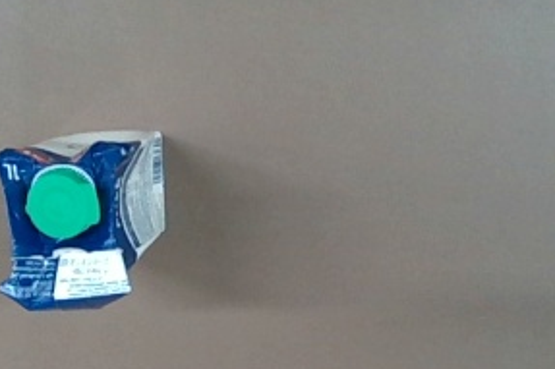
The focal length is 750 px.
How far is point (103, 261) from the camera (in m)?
0.347
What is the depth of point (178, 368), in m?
0.569
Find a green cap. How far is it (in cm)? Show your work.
Pixel: (62, 199)
Edges: (62, 165), (62, 238)
Size in pixels = 238 − 165 = 73 px
Actual size ≈ 3.3 cm
Distance = focal length × actual size / size in pixels = 750 × 3.3 / 73 = 33.9 cm
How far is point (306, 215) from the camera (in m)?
0.538
